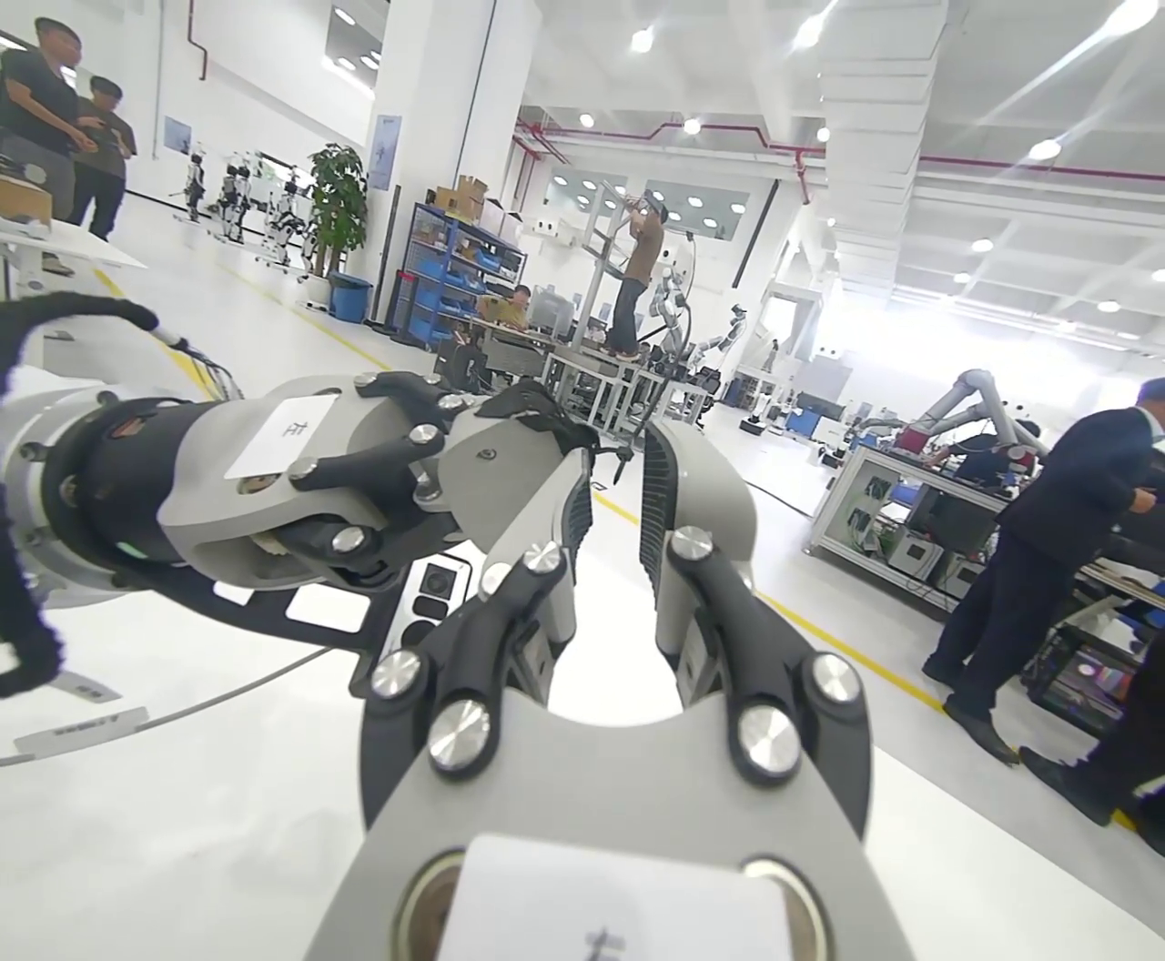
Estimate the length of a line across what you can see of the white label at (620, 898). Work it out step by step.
Real span ≈ 3.4 cm
Edges: (455, 898), (782, 898)
Span in the image = 782 - 455 = 327 px
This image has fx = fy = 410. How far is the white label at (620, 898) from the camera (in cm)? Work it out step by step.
Depth = focal length × real span / span in the image = 410 × 3.4 / 327 = 4.3 cm
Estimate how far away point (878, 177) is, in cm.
440.5
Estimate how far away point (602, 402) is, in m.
4.574
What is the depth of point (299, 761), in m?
0.306
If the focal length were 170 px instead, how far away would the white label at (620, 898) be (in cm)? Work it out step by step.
Depth = focal length × real span / span in the image = 170 × 3.4 / 327 = 1.8 cm
